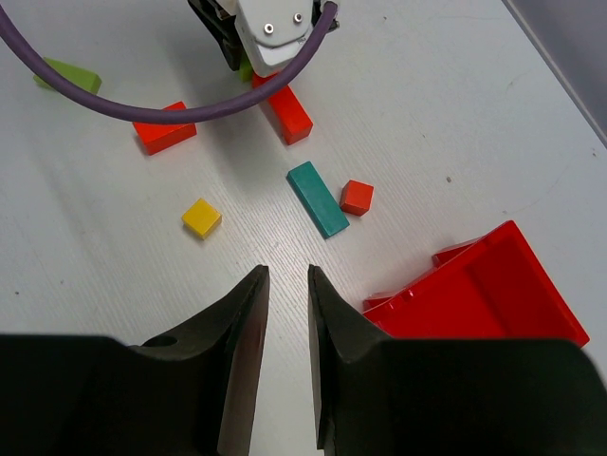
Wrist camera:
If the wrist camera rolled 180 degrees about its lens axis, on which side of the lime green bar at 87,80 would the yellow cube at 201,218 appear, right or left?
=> left
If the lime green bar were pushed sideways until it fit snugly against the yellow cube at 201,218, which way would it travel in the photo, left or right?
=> right
